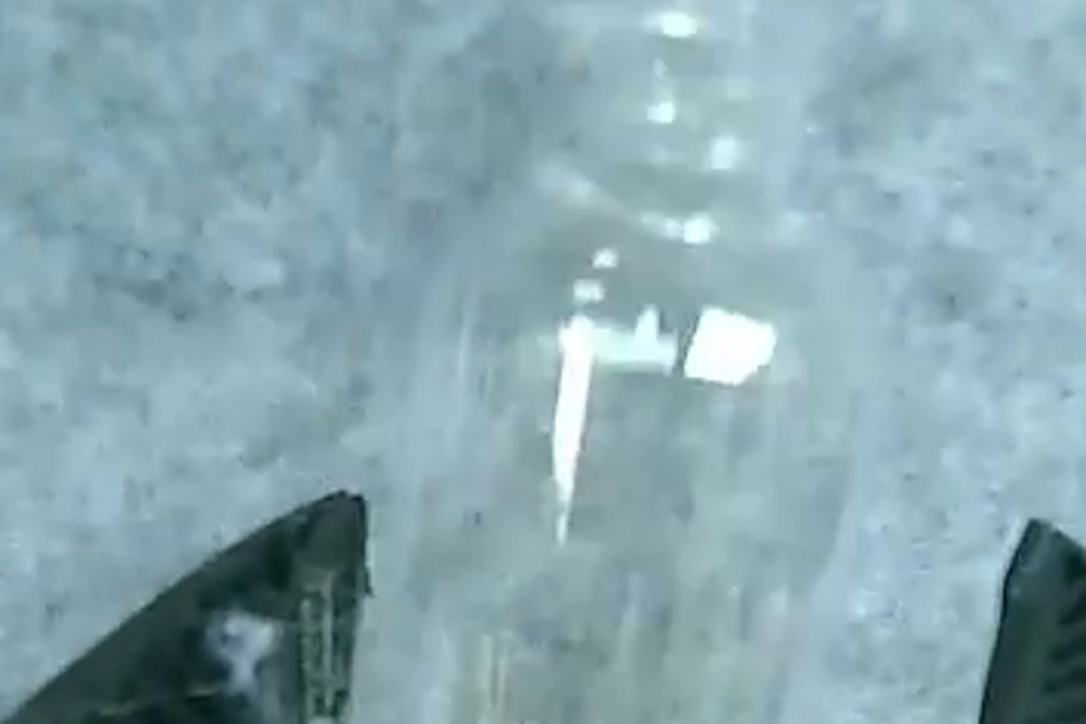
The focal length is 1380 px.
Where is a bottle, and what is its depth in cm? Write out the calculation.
Pixel: (608, 526)
Edges: (392, 490), (833, 549)
Size in the image = √((833 − 392)² + (549 − 490)²) = 445 px
Actual size ≈ 4.8 cm
Distance from the camera = focal length × actual size ÷ size in the image = 1380 × 4.8 ÷ 445 = 14.9 cm
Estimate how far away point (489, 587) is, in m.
0.149
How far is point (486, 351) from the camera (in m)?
0.143
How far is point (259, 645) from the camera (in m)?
0.101
